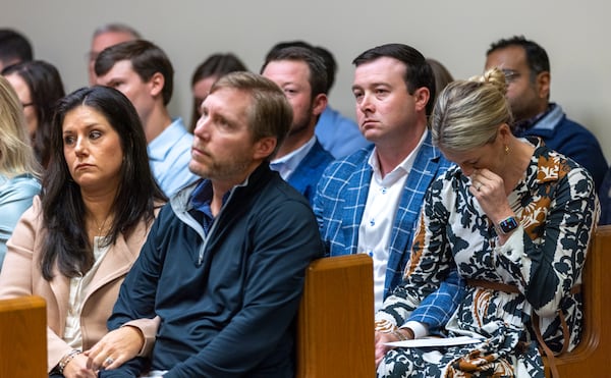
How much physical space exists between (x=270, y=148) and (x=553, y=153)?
725 millimetres

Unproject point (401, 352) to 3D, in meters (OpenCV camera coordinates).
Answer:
(0.24, 0.41, 5.37)

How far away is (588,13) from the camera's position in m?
8.06

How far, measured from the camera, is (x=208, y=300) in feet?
17.1

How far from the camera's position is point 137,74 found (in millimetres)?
8820

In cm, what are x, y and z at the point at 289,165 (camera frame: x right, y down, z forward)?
(-6, -8, 774)

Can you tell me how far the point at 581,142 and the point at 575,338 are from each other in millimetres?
2389

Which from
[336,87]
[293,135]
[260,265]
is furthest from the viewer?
[336,87]

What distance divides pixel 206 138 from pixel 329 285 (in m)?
0.56

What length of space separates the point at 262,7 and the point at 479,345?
5515 mm

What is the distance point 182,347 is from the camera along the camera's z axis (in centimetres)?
521

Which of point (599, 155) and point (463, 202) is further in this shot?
point (599, 155)

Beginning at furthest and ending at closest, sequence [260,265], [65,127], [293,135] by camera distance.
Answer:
[293,135] → [65,127] → [260,265]

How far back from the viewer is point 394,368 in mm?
5301

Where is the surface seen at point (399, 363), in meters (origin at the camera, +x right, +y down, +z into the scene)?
(0.23, 0.43, 5.31)

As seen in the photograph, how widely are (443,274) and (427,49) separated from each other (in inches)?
131

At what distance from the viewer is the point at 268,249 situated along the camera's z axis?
5.05 m

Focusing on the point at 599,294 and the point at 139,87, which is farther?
the point at 139,87

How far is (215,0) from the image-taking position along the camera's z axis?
1115cm

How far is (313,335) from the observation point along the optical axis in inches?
199

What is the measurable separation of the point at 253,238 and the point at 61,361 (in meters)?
0.70

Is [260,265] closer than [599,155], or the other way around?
[260,265]

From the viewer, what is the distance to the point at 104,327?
5832 millimetres
